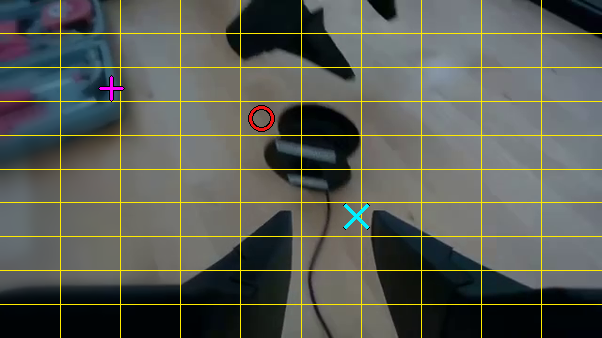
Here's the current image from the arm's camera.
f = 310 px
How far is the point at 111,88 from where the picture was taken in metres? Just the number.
0.306
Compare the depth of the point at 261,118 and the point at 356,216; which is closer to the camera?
point at 356,216
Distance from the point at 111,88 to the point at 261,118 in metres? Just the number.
0.154
